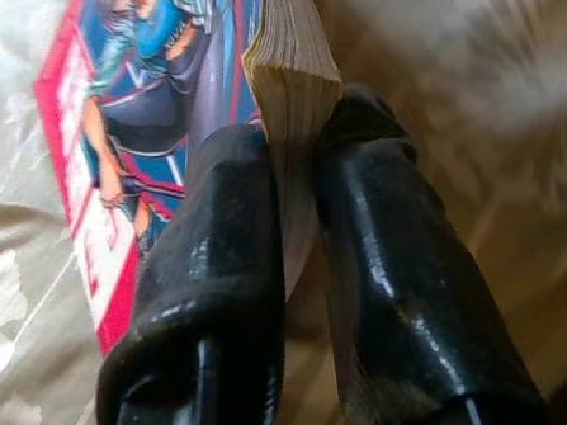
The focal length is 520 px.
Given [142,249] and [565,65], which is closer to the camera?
[565,65]

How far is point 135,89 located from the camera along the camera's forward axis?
0.192 meters

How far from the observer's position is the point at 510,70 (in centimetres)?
14.9

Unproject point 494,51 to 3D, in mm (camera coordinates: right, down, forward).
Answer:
(63, -49, 150)

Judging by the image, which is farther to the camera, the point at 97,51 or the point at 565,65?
the point at 97,51

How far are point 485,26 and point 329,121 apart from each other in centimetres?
9.7

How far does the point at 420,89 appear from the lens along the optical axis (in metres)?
0.157

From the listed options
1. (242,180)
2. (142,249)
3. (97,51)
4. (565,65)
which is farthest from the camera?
(97,51)

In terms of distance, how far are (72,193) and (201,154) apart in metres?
0.171

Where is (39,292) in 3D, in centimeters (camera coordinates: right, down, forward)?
(-9.7, 3.2, 20.3)

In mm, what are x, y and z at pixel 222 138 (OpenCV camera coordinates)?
(-9, -11, 74)

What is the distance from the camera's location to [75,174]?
229 mm

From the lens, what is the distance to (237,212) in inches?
2.47

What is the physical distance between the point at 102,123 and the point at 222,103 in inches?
4.17

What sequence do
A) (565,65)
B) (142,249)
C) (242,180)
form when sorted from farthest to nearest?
1. (142,249)
2. (565,65)
3. (242,180)

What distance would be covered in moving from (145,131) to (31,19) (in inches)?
6.12

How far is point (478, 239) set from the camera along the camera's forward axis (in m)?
0.153

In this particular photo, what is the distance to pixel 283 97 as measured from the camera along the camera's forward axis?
77 millimetres

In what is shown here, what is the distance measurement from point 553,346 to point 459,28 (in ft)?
0.359

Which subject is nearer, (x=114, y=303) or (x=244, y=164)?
(x=244, y=164)

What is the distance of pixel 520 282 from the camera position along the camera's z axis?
0.514ft

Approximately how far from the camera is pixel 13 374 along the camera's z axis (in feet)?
0.647
